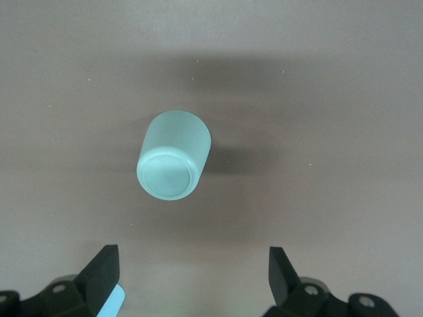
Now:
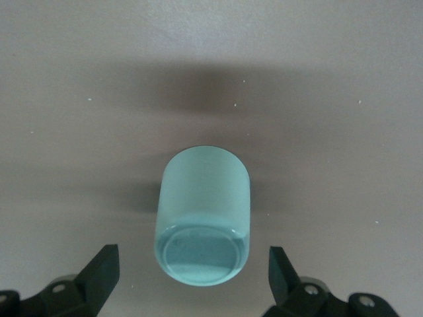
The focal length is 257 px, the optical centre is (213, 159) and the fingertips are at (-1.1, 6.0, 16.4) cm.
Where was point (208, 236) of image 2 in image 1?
[171, 163]
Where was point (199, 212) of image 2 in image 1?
[165, 148]
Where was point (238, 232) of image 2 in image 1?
[192, 163]
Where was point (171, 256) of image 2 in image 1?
[147, 177]
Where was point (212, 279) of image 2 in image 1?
[175, 193]
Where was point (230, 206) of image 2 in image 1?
[188, 147]
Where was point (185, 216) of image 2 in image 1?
[155, 149]
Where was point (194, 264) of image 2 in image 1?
[163, 183]
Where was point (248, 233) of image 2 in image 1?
[202, 167]
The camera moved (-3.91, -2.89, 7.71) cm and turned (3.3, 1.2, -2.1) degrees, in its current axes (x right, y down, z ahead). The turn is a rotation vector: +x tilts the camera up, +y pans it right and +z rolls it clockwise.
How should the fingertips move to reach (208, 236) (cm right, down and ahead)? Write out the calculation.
Match in image 1: (171, 163)
Lens distortion: small
With the camera's turn undone = (171, 163) rotated by (-3.3, -1.2, 2.1) degrees = (165, 176)
Shift in y = 176 - 236 = -60 px
Pixels from centre = 176 - 159 = 17 px
Depth = (focal length * move down - pixels from centre * move ahead) / shift = (257 * (-2.89) - 17 * 7.71) / (-60) = (-742.73 - 131.07) / (-60) = -873.8 / (-60) = 14.6 cm
Right of the camera = (x - centre x) * depth / focal length = (208 - 213) * 14.6 / 257 = -0.3 cm
Down from the camera = (y - centre y) * depth / focal length = (236 - 159) * 14.6 / 257 = 4.4 cm
From the fingertips = (right, down, depth) - fingertips = (-0.3, 4.4, 14.6) - (-1.1, 6.0, 16.4) = (0.8, -1.6, -1.8) cm
Between the fingers? maybe
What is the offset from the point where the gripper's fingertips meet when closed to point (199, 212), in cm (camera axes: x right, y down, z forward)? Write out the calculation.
Match in image 1: (165, 148)
Lens distortion: small
With the camera's turn undone = (165, 148) rotated by (-3.3, -1.2, 2.1) degrees = (160, 161)
Shift in y = 161 - 212 = -51 px
Pixels from centre = 161 - 159 = 2 px
Depth = (focal length * move down - pixels from centre * move ahead) / shift = (257 * (-2.89) - 2 * 7.71) / (-51) = (-742.73 - 15.42) / (-51) = -758.15 / (-51) = 14.9 cm
Right of the camera = (x - centre x) * depth / focal length = (199 - 213) * 14.9 / 257 = -0.8 cm
Down from the camera = (y - centre y) * depth / focal length = (212 - 159) * 14.9 / 257 = 3.1 cm
From the fingertips = (right, down, depth) - fingertips = (-0.8, 3.1, 14.9) - (-1.1, 6.0, 16.4) = (0.3, -2.9, -1.5) cm
Between the fingers? no
